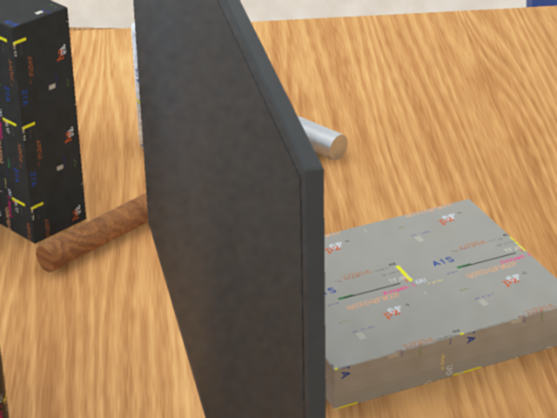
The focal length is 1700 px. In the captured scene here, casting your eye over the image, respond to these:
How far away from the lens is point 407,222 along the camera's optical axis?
1.49 metres

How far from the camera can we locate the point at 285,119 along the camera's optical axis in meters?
0.75

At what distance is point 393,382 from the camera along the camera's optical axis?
132.9 centimetres

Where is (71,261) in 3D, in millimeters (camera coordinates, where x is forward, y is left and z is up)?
(1515, 185, -47)

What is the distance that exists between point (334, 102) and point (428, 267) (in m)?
0.40

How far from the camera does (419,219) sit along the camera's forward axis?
1.49 metres

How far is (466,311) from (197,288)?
30.7cm

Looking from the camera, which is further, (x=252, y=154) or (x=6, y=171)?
(x=6, y=171)

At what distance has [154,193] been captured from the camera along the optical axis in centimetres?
133.6

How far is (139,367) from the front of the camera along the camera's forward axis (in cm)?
137.3

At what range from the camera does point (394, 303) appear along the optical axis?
137.5 cm

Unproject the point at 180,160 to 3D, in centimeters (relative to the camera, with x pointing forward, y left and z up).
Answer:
(113.8, 6.6, 3.2)

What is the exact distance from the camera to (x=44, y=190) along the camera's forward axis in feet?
5.01

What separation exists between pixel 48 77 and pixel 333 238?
0.29 meters

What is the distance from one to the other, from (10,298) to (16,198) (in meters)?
0.11

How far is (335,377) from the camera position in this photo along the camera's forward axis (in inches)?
51.24

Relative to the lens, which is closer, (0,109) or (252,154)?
(252,154)

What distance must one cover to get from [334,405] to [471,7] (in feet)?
9.18

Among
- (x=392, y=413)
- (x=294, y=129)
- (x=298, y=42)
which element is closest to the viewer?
(x=294, y=129)

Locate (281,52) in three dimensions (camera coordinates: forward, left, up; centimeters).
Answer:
(188.6, -0.3, 17.4)

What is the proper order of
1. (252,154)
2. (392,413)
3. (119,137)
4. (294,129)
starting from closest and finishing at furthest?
1. (294,129)
2. (252,154)
3. (392,413)
4. (119,137)

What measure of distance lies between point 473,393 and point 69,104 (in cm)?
45.1

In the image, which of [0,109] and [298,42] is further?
[298,42]
